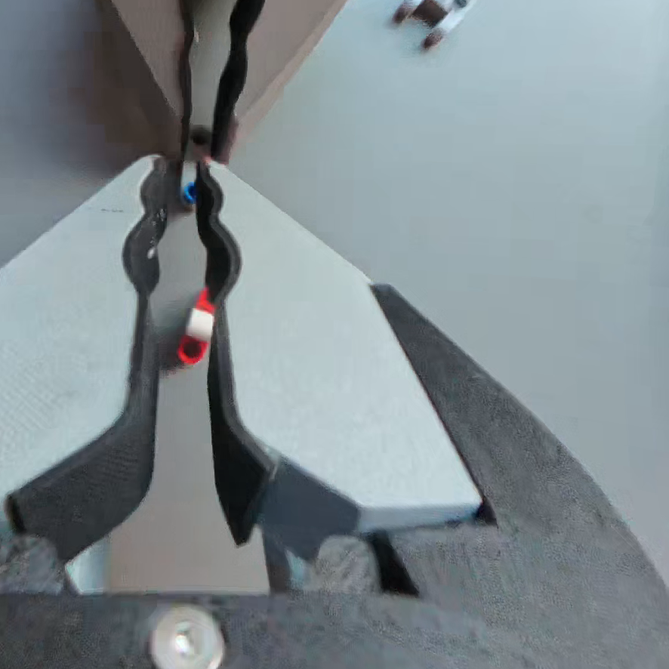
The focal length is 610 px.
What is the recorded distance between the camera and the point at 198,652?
56mm

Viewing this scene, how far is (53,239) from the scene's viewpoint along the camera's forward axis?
0.095 metres

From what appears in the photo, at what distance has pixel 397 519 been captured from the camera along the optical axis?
0.071 metres

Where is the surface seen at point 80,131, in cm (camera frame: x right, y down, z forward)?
(-7.5, -6.0, 16.1)

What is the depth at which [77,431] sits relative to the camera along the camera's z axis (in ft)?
0.228

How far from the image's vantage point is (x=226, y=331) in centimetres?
8.9

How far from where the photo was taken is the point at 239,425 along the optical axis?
75mm

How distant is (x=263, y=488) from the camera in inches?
2.91

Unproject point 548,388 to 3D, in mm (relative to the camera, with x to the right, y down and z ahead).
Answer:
(58, 13, 206)

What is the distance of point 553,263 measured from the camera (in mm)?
202

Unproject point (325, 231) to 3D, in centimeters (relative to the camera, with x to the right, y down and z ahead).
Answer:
(-0.5, -3.1, 18.4)

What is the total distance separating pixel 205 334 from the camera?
0.164m
